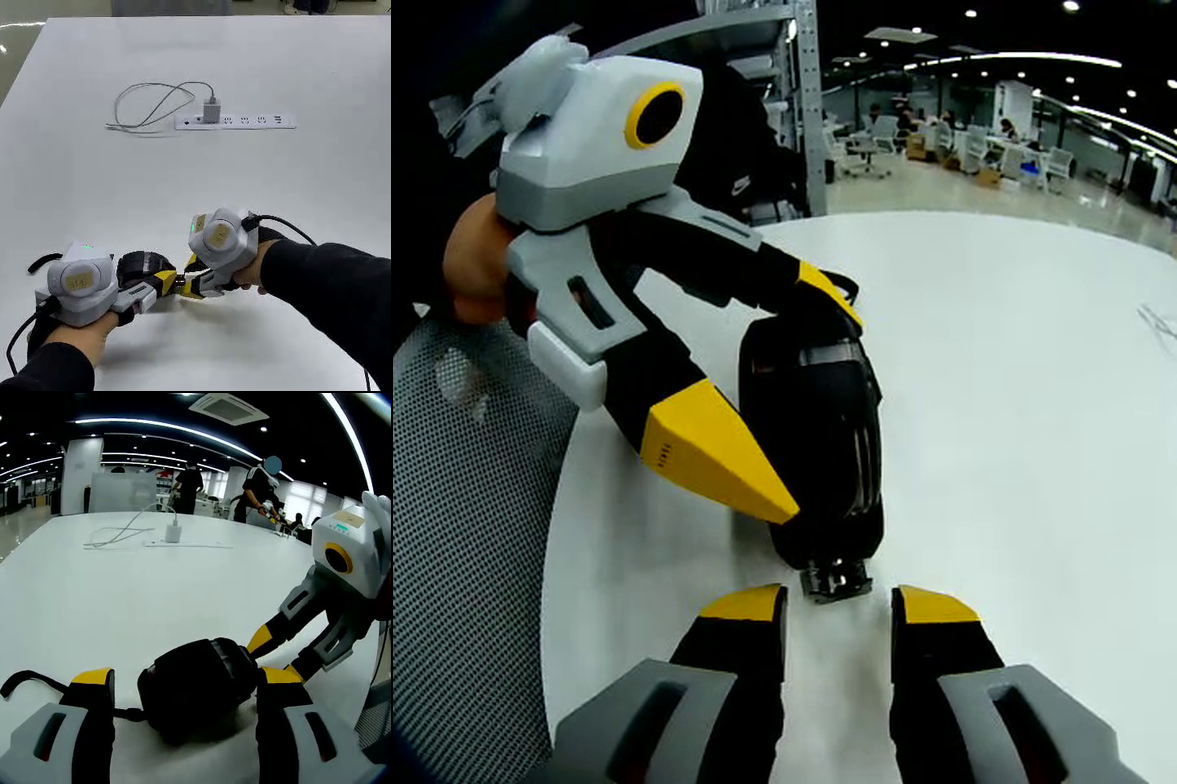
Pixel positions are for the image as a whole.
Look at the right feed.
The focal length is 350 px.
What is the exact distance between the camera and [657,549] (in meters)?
0.159

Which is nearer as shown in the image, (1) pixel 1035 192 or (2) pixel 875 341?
(2) pixel 875 341

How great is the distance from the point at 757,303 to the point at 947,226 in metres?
0.356

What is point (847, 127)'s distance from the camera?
376.2cm

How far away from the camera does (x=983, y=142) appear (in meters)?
2.868

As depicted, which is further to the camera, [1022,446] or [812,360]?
[1022,446]

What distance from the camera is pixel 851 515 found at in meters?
0.117

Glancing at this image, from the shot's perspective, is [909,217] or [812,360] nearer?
[812,360]

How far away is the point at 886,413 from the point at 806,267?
93mm

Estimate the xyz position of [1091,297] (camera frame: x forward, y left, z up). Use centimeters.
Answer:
(24.3, -30.9, 10.7)

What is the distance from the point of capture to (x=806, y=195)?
886mm

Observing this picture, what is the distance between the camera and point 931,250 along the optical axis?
1.086 feet

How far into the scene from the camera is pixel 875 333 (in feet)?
0.793

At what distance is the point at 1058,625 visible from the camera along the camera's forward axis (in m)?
0.091

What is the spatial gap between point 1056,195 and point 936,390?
16.269 ft

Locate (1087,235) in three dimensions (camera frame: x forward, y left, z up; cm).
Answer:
(37.5, -49.8, 28.7)

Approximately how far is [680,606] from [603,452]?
0.120 m

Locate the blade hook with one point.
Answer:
(835, 578)
